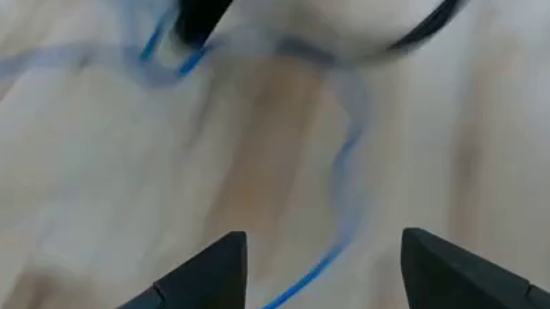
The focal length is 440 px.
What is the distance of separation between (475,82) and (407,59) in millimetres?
45

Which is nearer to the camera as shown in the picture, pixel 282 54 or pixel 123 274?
pixel 123 274

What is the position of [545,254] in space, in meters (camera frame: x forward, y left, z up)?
(0.217, -0.135, -0.050)

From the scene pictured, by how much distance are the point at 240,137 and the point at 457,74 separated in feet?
0.47

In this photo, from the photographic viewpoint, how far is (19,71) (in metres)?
0.20

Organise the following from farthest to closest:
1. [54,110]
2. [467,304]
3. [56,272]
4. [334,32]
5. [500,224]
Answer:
[334,32]
[500,224]
[54,110]
[56,272]
[467,304]

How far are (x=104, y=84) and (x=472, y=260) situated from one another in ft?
0.59

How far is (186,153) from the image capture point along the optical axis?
201 mm

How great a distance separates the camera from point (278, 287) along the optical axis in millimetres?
181

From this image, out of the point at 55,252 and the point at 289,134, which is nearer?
the point at 55,252

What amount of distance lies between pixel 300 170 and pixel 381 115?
0.06 m

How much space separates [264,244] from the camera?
18.8cm

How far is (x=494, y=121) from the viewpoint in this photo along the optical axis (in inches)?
9.94

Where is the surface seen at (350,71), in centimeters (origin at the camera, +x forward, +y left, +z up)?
(24.6, -4.2, 4.5)

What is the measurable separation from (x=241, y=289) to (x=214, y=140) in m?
0.12

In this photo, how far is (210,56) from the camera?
22.9 cm

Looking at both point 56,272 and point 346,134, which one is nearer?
point 56,272

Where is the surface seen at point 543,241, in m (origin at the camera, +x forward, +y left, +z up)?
(0.221, -0.137, -0.044)

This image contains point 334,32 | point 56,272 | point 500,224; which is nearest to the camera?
point 56,272

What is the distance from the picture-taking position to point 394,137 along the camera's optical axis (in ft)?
0.76

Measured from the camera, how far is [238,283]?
9.1 cm

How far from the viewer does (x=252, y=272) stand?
18.1 centimetres
